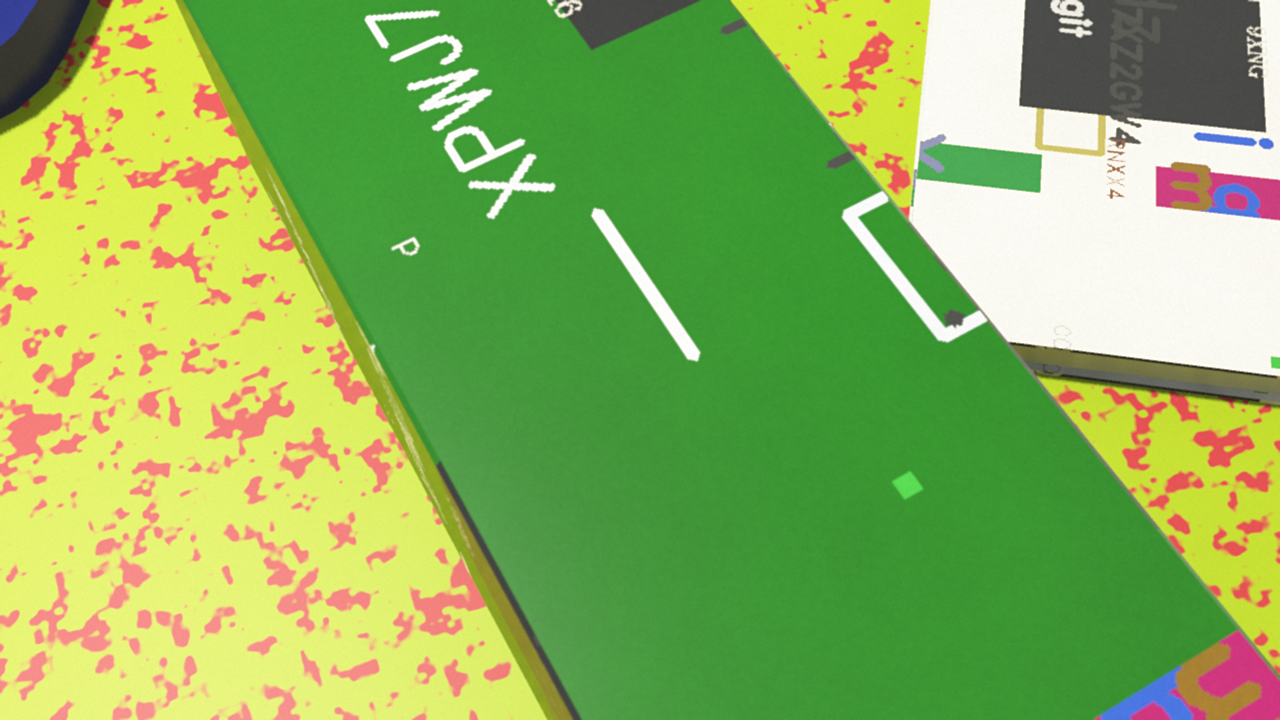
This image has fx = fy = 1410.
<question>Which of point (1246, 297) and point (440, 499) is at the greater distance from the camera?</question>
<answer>Point (1246, 297), it's more distant.</answer>
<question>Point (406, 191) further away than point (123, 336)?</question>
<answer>no</answer>
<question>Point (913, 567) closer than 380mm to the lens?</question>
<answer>yes</answer>
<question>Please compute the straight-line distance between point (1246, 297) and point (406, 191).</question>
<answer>The distance is about 145mm.</answer>
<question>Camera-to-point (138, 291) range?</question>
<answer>The depth is 261mm.</answer>
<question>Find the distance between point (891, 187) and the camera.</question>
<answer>Its depth is about 266mm.</answer>
